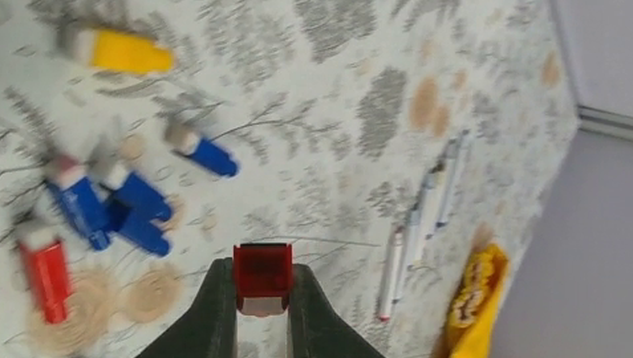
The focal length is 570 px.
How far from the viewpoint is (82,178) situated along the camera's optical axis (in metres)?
0.195

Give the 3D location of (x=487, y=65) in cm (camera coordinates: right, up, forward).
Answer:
(14.5, 9.7, 50.3)

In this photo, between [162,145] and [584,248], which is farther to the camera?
[584,248]

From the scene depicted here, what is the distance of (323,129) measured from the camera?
1.079ft

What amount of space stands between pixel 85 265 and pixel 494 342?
2.572ft

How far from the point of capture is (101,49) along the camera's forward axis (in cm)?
18.7

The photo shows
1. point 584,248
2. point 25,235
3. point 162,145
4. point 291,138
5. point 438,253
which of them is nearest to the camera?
point 25,235

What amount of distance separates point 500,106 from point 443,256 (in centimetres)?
15.4

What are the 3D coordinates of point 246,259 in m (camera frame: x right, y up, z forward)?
(-0.015, -0.018, 0.123)

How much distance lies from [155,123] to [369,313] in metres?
0.290

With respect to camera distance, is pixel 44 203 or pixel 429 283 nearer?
pixel 44 203

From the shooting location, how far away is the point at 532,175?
74.2 cm

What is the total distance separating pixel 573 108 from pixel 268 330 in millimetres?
631

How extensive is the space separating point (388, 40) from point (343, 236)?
0.130m

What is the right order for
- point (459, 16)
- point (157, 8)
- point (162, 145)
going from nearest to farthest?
point (157, 8) < point (162, 145) < point (459, 16)

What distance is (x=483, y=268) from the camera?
631mm

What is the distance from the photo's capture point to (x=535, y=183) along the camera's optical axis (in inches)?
30.05

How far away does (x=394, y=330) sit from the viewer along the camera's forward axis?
0.521m

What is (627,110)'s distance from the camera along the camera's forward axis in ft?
2.812

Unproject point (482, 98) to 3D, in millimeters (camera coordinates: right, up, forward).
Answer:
(145, 70, 515)

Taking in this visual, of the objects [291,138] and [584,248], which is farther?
[584,248]

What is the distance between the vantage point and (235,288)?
121mm

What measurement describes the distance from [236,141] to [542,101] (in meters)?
0.504
